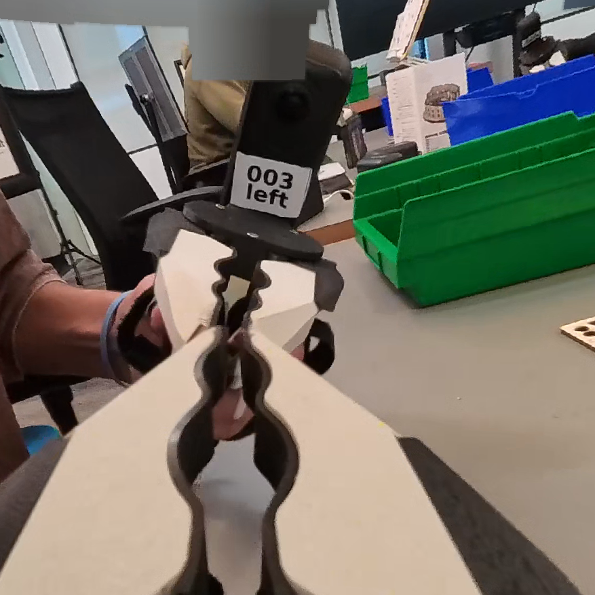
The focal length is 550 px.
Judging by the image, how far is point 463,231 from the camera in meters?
0.505

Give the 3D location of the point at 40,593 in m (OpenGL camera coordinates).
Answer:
(-0.033, -0.038, -0.060)

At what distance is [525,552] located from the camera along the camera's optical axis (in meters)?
0.073

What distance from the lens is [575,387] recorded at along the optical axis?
14.18 inches

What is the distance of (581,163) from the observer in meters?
0.494

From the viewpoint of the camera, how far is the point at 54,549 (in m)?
0.067

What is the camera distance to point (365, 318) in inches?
21.46

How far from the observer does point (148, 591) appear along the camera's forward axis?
6.2 cm

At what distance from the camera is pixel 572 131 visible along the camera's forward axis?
2.280ft

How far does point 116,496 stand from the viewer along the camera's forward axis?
0.077 meters
